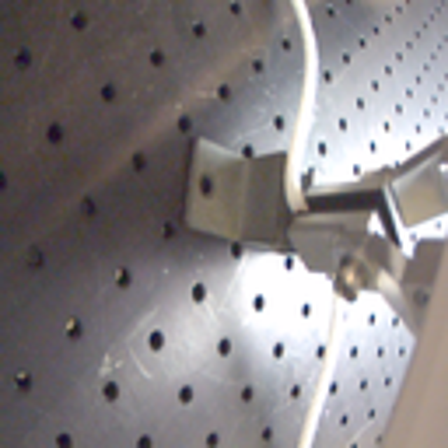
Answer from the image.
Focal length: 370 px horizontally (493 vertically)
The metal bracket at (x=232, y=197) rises 2.8 cm from the work surface.
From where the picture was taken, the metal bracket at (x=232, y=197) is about 16.3 cm away.
